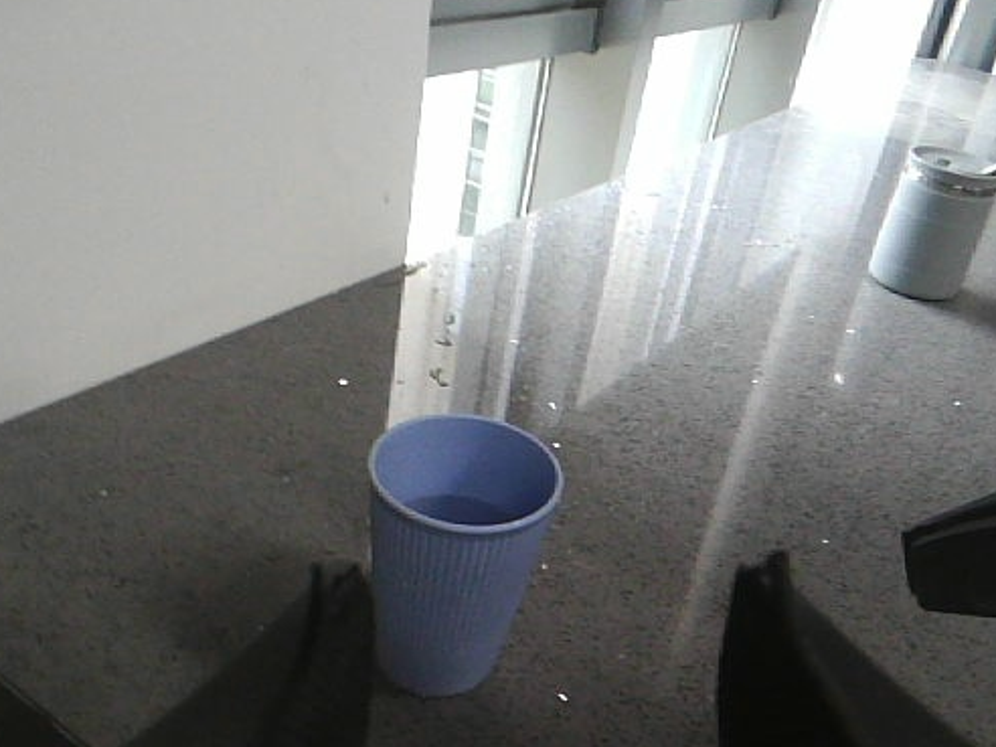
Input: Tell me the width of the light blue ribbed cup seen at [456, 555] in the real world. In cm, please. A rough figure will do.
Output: ~7 cm
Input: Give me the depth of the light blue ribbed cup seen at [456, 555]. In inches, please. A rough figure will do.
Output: ~15 in
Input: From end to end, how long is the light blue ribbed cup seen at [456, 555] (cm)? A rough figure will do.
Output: ~12 cm
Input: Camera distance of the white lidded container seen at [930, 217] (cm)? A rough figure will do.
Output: ~93 cm
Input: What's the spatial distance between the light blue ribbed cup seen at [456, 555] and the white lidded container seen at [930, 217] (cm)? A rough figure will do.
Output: ~70 cm
